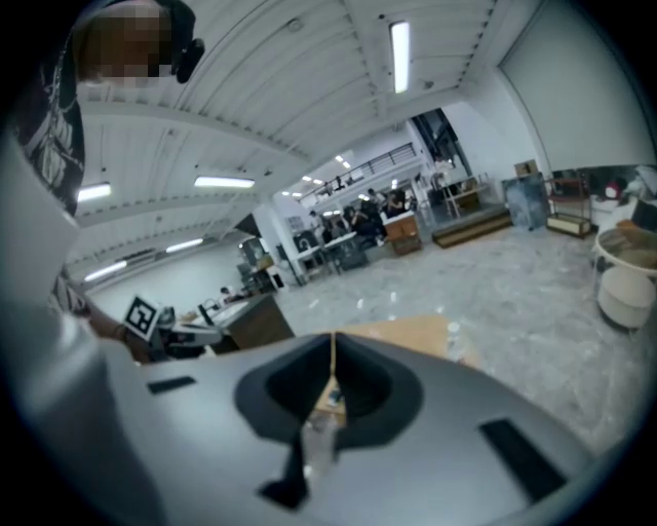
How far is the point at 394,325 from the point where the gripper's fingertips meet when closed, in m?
0.77

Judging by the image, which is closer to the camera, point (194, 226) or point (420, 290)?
point (420, 290)

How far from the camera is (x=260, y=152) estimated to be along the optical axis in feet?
7.69

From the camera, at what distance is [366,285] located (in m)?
2.47

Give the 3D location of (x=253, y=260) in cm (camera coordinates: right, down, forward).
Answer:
(-281.9, 7.3, 507.9)

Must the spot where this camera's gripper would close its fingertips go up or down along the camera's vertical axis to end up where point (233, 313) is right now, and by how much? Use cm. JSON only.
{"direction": "down", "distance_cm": 38.6}

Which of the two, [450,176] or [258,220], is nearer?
[450,176]

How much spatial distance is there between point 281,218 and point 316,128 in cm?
246.3

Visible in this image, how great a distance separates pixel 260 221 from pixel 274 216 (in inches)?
32.60

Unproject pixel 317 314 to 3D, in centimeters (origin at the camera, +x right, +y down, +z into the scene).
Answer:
(-22.3, 83.0, 217.6)

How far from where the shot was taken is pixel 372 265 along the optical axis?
10.775 ft

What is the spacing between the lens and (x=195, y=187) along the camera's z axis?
2.22m

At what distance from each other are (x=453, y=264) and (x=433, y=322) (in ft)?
5.47

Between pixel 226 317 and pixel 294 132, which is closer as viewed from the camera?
pixel 226 317

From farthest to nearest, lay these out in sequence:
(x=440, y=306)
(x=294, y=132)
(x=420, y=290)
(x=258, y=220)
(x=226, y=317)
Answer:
(x=258, y=220), (x=294, y=132), (x=420, y=290), (x=440, y=306), (x=226, y=317)

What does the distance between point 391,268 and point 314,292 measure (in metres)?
1.62

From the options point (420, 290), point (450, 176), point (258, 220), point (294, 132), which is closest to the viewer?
point (420, 290)

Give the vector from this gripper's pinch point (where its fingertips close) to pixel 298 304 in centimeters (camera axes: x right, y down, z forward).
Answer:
(-66.1, 83.7, 274.9)

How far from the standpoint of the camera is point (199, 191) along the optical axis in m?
2.40

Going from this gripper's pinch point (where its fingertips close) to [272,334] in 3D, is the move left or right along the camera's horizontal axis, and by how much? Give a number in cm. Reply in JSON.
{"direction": "left", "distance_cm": 47.6}

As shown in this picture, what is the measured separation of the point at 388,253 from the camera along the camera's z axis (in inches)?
133.12

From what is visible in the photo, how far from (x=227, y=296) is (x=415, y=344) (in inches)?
195.94

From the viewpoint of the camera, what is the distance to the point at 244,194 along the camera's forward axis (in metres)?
3.68

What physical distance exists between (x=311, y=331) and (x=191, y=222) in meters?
4.33

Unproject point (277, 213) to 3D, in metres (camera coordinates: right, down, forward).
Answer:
(-1.541, -1.261, 4.068)

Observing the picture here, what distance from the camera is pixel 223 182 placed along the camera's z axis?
2.15 meters

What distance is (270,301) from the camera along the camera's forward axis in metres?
1.20
